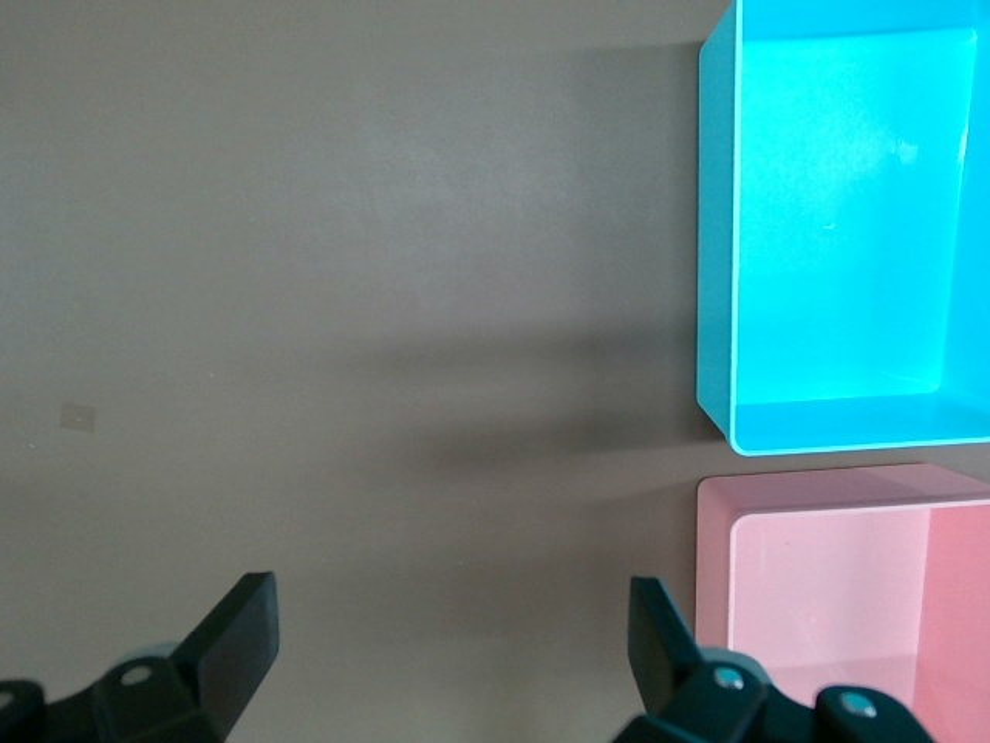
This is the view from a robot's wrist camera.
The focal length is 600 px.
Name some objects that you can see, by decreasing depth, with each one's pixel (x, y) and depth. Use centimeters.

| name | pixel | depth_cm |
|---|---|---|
| pink plastic bin | [879, 578] | 57.1 |
| blue plastic bin | [845, 144] | 49.2 |

